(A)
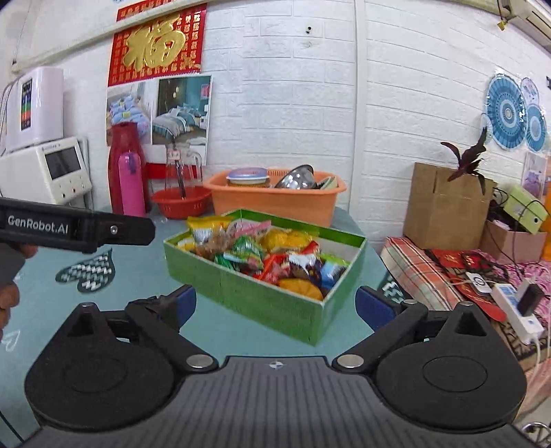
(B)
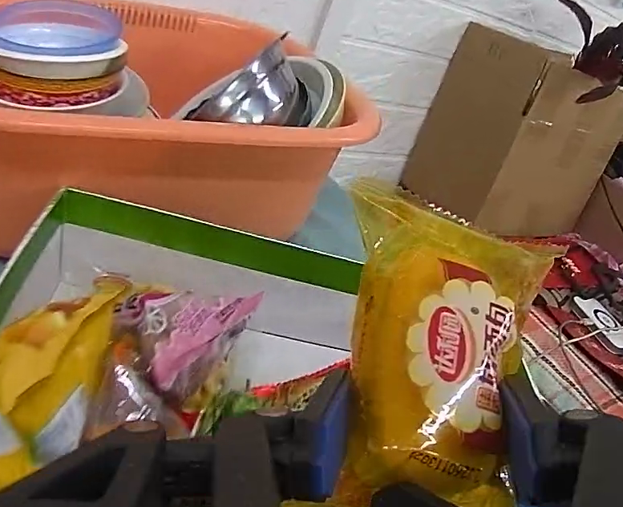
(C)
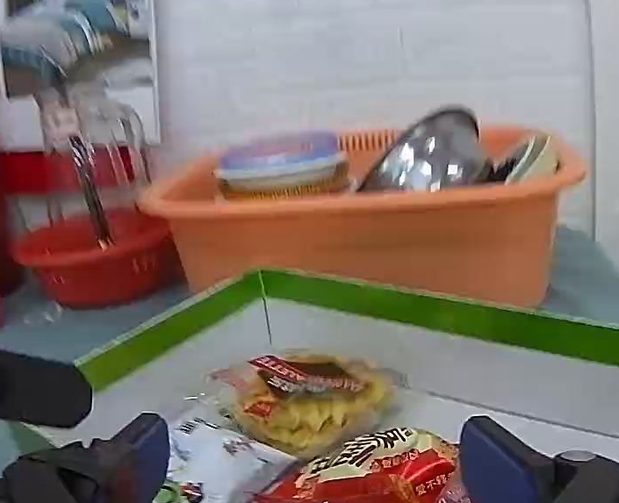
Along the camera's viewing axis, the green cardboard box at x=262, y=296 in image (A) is 29.7 cm out.
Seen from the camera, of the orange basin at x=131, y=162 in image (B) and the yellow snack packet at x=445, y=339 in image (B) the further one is the orange basin.
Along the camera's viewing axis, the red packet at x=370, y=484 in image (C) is 25.9 cm out.
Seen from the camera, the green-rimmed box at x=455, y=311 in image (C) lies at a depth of 36.1 cm.
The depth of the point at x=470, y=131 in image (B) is 72.1 cm.
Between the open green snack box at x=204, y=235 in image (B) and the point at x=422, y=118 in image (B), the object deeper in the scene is the point at x=422, y=118 in image (B).
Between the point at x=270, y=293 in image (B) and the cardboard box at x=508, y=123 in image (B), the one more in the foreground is the point at x=270, y=293 in image (B).
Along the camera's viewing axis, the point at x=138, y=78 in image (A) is 65.0 cm out.
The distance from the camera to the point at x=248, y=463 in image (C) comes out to 30.6 cm.
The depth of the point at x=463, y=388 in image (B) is 13.0 cm.
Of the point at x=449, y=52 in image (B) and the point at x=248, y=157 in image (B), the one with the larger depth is the point at x=449, y=52 in image (B).
